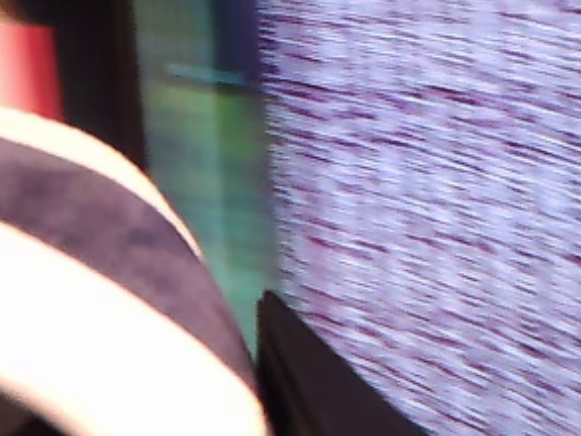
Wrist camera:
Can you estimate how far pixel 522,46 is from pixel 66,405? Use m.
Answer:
~0.207 m.
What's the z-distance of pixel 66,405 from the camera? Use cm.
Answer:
~7.5 cm.
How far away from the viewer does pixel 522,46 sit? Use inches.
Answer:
~10.0 in.
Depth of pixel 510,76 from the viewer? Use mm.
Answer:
~257 mm.
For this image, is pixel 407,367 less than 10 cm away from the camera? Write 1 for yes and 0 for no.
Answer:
0
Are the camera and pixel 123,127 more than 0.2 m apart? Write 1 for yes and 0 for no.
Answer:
1
